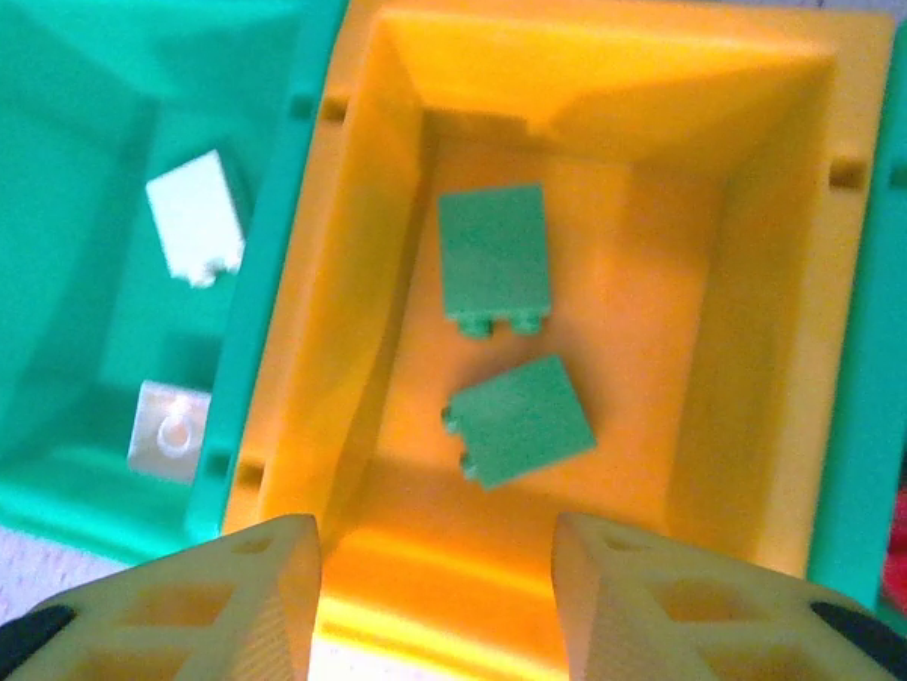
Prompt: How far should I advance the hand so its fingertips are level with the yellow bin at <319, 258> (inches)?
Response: 2.5

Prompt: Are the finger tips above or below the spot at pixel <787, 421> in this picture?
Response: below

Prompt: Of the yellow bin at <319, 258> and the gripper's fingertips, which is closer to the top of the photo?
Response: the yellow bin at <319, 258>

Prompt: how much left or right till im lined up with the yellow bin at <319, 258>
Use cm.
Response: left: 2.7

